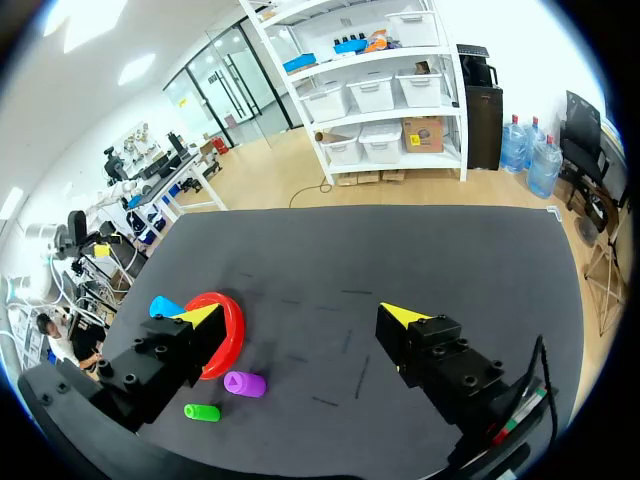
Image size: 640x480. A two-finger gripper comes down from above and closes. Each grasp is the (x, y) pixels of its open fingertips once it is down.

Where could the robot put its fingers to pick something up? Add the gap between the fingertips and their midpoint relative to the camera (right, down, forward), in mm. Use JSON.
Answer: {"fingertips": [[246, 402], [250, 366]], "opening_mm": 56, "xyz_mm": [-80, 202, 222]}

